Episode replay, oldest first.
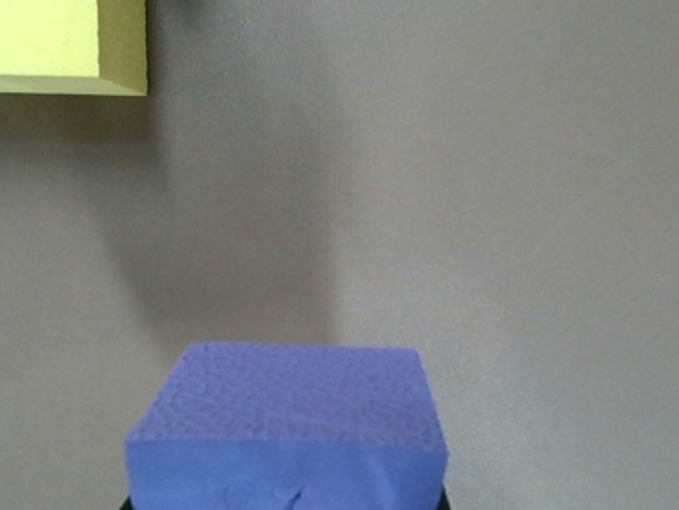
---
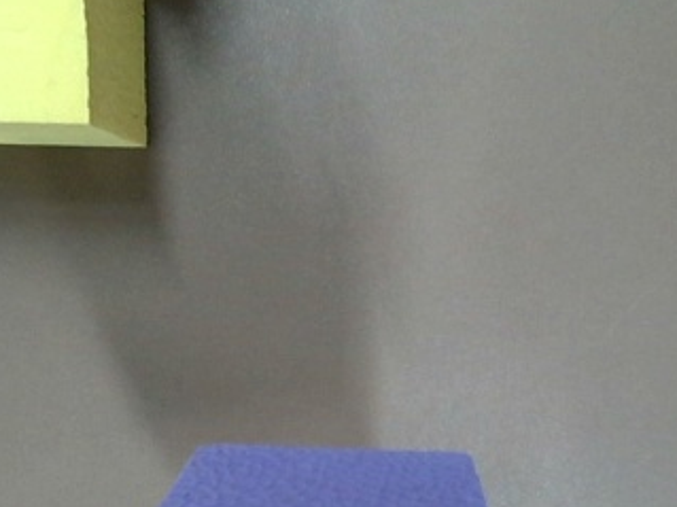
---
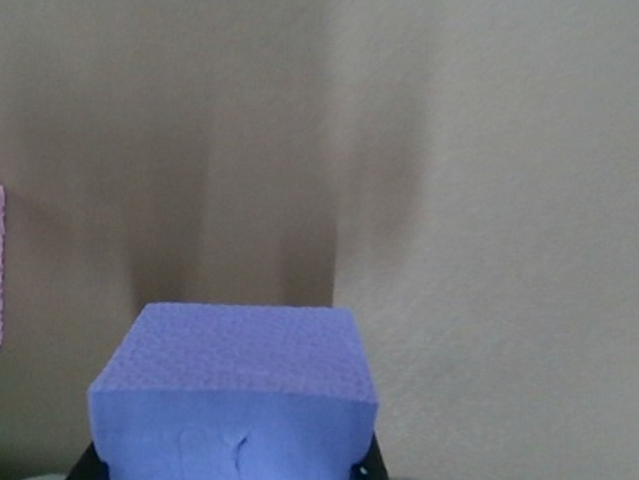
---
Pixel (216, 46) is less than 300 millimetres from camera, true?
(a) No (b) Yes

b

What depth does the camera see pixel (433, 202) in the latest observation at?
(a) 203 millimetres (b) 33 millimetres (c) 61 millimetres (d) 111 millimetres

a

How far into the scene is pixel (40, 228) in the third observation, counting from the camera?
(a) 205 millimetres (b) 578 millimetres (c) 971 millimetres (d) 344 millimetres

a

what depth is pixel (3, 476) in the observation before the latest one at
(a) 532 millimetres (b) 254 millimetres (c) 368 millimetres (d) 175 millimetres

b

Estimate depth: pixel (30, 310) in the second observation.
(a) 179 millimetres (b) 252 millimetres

b

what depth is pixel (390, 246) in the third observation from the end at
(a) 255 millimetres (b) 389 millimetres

a

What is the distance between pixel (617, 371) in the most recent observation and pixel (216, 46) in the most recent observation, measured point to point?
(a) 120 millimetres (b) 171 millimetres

b

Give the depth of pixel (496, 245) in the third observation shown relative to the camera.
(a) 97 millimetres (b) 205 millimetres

b

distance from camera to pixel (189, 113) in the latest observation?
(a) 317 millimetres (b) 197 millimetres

b

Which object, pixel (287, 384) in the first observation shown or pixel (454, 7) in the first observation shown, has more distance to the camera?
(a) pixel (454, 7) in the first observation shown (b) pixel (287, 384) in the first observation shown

a

